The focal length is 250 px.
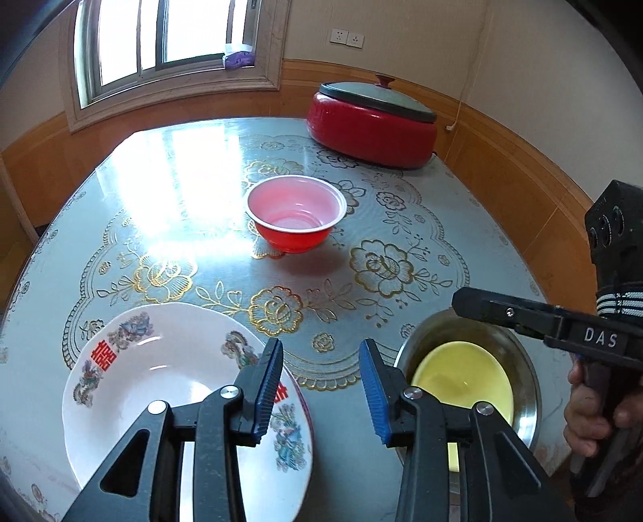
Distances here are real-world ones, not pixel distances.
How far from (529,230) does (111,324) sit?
140.8 centimetres

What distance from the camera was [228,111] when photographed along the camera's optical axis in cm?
103.0

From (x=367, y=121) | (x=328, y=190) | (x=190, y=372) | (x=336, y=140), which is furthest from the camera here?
(x=336, y=140)

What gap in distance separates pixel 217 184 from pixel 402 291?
0.334 meters

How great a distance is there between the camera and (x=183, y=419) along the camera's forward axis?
6.5 centimetres

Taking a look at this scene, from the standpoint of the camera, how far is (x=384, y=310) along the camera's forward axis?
26.4 cm

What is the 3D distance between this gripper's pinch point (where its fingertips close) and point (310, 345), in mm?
101

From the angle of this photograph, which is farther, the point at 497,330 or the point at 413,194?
the point at 413,194

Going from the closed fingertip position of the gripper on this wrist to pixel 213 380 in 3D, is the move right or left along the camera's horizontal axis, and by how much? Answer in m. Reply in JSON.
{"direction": "left", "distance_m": 0.082}

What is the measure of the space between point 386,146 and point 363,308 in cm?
37.3

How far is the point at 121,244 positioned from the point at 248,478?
1.085 feet

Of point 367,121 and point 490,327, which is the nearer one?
point 490,327

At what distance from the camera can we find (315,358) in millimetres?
221

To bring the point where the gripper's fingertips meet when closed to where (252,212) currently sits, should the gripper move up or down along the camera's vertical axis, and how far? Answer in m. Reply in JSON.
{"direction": "up", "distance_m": 0.113}

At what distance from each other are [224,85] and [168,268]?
47.86 inches

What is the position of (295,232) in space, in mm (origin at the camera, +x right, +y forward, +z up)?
(-23, 236, 47)

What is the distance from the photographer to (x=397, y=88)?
1.028 m

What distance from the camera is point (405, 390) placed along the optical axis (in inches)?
3.09

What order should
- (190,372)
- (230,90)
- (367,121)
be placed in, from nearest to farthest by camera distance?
(190,372) < (367,121) < (230,90)

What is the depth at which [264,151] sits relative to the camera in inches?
18.33

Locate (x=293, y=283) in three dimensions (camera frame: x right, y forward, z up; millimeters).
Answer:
(-28, 269, -3)

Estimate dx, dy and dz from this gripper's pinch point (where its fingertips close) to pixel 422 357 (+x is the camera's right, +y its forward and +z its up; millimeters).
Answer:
(85, 52, -28)

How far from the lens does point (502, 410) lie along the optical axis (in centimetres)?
15.9

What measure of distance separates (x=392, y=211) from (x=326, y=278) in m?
0.190

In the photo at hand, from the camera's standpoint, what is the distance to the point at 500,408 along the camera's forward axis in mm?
162

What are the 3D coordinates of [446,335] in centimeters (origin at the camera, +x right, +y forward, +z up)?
(11.4, 19.7, -4.9)

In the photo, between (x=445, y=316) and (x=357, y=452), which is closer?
(x=357, y=452)
